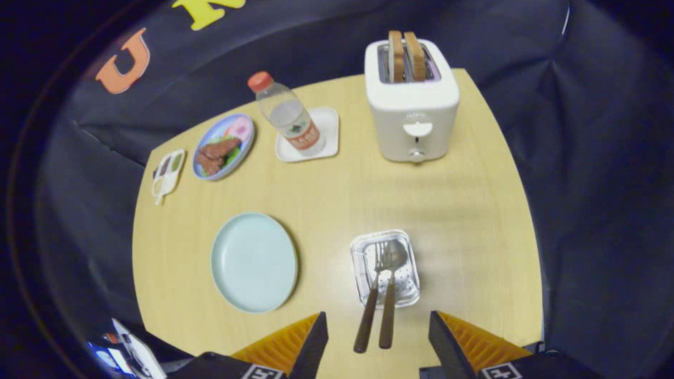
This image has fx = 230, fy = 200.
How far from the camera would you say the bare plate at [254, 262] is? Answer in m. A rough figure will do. 0.40 metres
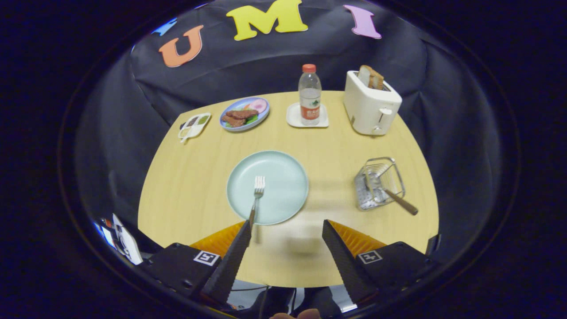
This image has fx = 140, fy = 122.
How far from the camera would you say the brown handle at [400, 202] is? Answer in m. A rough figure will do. 0.17 metres
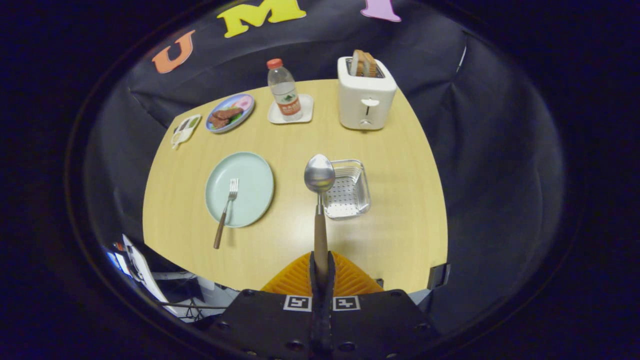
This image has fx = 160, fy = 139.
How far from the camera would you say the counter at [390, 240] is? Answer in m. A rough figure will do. 0.30 metres
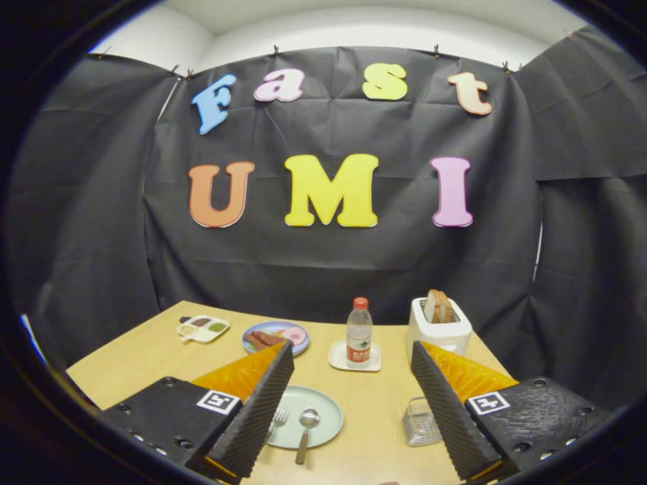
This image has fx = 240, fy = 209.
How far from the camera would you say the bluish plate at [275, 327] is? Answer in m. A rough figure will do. 0.73 metres
